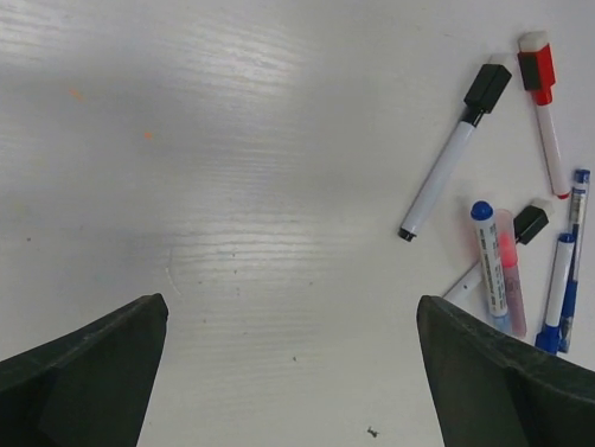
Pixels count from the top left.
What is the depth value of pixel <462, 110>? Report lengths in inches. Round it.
10 in
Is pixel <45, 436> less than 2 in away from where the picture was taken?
no
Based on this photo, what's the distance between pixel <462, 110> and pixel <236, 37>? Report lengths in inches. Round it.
5 in
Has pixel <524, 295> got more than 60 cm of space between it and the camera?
no
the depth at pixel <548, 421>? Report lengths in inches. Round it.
3 in
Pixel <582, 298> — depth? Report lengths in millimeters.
356 mm
